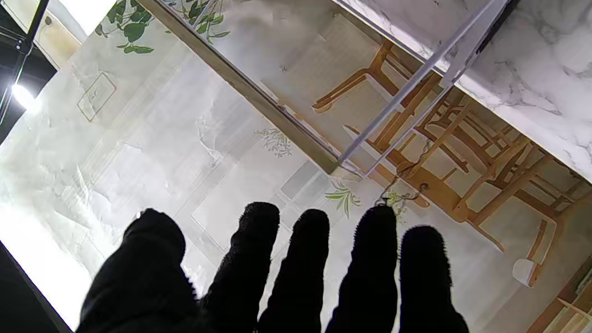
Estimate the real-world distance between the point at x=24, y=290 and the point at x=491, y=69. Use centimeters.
Approximately 300.2 cm.

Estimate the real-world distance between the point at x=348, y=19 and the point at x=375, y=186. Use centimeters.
Approximately 40.4 cm.

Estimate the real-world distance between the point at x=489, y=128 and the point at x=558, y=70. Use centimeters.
Approximately 46.4 cm.

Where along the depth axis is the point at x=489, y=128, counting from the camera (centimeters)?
Approximately 69.8 cm.

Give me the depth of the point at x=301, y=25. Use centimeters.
Approximately 76.6 cm.

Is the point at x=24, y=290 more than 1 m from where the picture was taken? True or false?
True.

